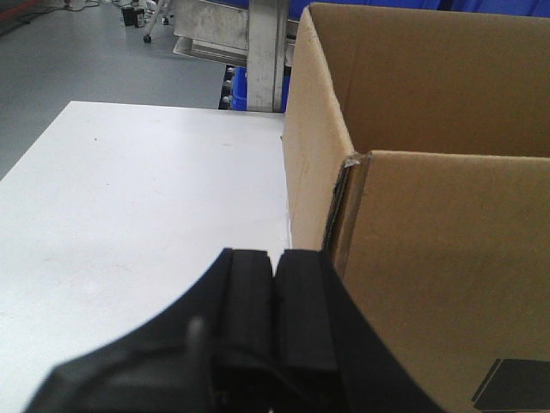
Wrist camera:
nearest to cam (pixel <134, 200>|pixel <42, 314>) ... Pixel <42, 314>.
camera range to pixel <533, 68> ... 44.2 centimetres.
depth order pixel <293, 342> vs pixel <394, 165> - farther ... Pixel <394, 165>.
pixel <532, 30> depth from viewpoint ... 42.3 centimetres.
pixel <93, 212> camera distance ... 52.9 centimetres.
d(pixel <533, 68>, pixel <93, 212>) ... 51.9 centimetres.
